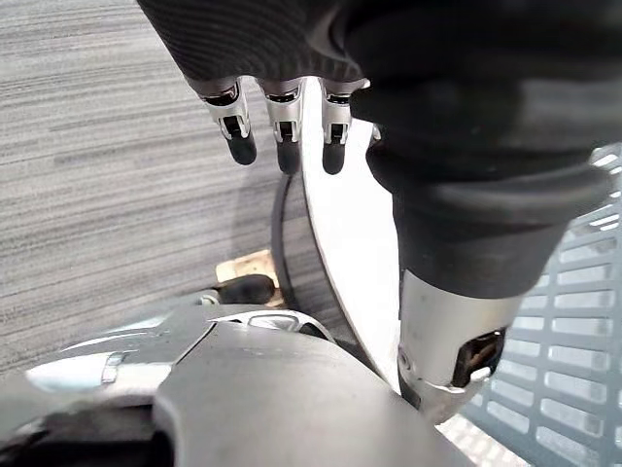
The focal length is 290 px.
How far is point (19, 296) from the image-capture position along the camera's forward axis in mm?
488

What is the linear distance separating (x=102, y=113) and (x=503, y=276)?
0.729 m

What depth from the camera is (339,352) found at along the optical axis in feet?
0.455

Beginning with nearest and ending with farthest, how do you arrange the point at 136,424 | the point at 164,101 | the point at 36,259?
the point at 136,424 → the point at 36,259 → the point at 164,101

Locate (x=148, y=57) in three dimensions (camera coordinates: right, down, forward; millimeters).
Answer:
(-354, -382, 609)

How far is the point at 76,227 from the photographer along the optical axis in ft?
1.713

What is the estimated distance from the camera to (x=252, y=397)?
9.2cm

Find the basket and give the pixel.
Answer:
(572, 320)

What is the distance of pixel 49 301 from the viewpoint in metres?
0.494

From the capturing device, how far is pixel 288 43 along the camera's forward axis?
7.5 cm

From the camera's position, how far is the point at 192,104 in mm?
602

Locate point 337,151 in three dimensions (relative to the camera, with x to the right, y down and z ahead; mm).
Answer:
(12, -57, 184)

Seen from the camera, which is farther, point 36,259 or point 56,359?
point 36,259

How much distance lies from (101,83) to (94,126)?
0.097 meters

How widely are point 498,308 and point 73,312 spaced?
2.072ft

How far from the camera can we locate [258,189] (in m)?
0.587

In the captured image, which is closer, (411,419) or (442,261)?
(442,261)

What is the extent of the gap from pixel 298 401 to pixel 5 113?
791mm
